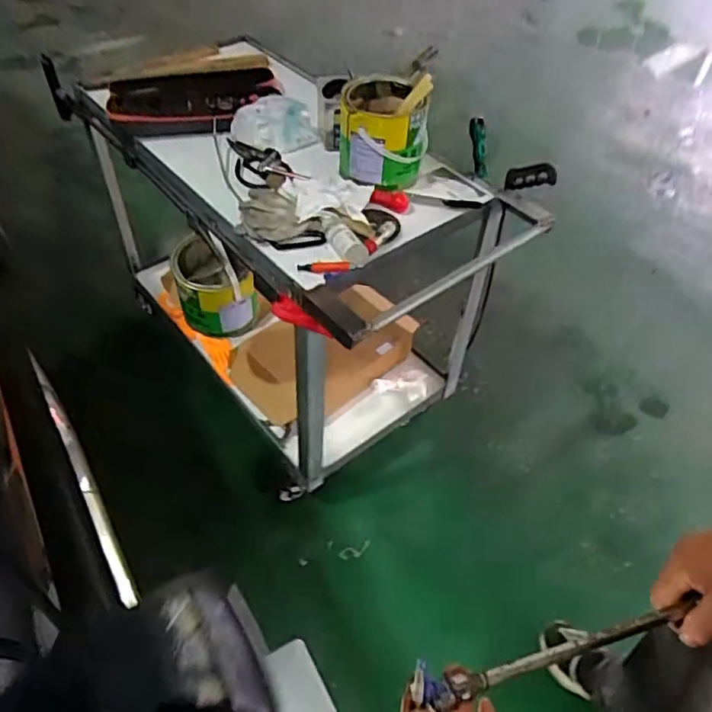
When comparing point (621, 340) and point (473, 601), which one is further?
point (621, 340)

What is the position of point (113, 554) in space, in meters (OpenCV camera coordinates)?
(-0.439, 0.359, 1.091)

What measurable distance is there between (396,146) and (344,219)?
0.171 metres

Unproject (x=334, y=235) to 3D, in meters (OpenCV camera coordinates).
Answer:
(-0.037, -0.204, 1.023)

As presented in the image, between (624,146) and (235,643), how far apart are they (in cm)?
281.5

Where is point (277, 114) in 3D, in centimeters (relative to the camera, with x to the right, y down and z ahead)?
(-15.7, -47.9, 119.6)

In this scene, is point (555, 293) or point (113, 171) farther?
point (555, 293)

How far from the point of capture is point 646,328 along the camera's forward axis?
178.6cm

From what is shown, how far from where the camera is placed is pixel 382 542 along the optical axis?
138.2cm

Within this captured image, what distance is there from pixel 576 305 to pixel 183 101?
1.200 m

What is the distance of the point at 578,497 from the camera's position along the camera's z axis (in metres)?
1.484

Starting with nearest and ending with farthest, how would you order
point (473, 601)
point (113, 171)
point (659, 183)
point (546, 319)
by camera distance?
point (473, 601) → point (113, 171) → point (546, 319) → point (659, 183)

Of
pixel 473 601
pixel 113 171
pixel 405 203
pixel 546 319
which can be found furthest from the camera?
pixel 546 319

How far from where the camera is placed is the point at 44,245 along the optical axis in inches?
79.77

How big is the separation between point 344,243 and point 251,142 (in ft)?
1.209

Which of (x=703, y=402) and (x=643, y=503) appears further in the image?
(x=703, y=402)

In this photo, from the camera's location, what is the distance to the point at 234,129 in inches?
46.88

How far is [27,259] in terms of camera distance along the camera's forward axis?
1.971 meters

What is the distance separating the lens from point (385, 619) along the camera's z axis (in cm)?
132.6

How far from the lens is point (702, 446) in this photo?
158.7 centimetres

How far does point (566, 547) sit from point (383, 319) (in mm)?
834

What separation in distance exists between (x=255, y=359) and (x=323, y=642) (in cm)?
63.4

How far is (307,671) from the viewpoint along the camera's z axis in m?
0.835
